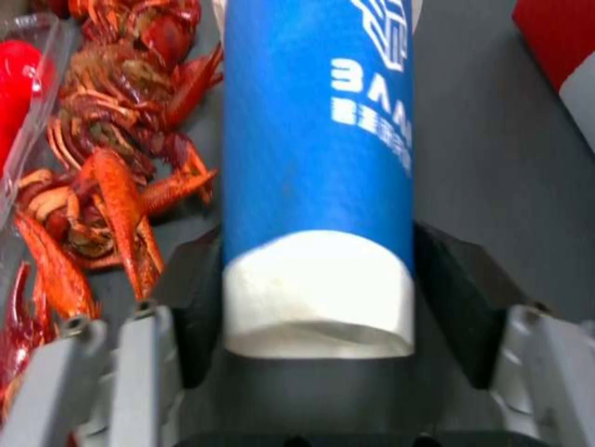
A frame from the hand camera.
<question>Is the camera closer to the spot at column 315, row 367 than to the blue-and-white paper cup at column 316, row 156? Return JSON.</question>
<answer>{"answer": false}</answer>
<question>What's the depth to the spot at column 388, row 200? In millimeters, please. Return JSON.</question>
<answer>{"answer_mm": 90}</answer>
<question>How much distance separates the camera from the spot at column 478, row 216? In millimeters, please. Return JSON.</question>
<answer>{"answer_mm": 135}</answer>
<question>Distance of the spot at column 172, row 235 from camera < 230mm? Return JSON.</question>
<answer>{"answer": true}</answer>
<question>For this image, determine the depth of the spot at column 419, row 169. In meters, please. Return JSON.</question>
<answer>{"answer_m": 0.15}</answer>
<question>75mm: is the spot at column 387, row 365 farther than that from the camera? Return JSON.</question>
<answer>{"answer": true}</answer>
